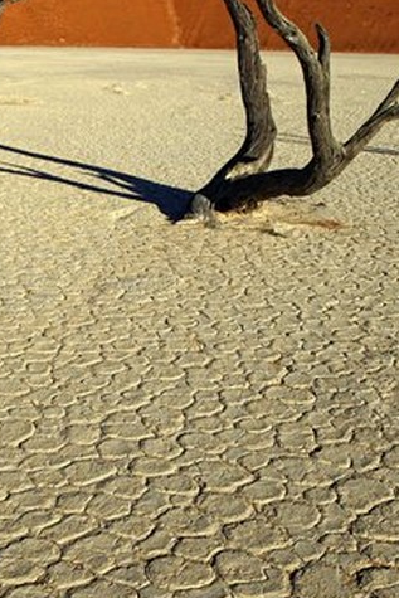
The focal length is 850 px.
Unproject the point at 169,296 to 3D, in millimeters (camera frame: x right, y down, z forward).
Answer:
(-221, -17, 6151)

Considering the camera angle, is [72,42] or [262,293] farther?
[72,42]

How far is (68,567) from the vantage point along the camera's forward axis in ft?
10.4

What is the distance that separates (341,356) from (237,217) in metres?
3.36

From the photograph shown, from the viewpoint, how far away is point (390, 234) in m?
8.04

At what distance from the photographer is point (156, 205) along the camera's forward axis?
352 inches

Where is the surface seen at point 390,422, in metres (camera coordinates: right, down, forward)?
(0.96, 0.63, 4.43)

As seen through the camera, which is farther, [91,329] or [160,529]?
[91,329]

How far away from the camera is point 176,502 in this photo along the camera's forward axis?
11.9ft

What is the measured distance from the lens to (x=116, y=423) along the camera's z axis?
425 cm

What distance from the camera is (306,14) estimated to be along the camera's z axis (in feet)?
168

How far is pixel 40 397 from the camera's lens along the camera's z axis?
4482 millimetres

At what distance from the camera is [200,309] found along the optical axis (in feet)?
19.4

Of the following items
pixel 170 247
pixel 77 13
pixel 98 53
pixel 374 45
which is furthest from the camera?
pixel 77 13

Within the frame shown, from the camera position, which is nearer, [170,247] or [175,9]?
[170,247]

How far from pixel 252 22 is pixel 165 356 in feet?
14.8

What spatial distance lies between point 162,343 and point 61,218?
334 centimetres

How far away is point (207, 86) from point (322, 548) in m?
20.7

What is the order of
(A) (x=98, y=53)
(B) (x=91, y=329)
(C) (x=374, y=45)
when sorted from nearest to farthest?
1. (B) (x=91, y=329)
2. (A) (x=98, y=53)
3. (C) (x=374, y=45)

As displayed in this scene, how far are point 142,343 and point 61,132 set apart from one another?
9.13 meters

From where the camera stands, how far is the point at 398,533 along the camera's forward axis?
3508 mm

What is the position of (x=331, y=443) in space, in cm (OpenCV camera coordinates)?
(63, 70, 418)

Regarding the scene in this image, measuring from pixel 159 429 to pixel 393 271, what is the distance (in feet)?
10.9
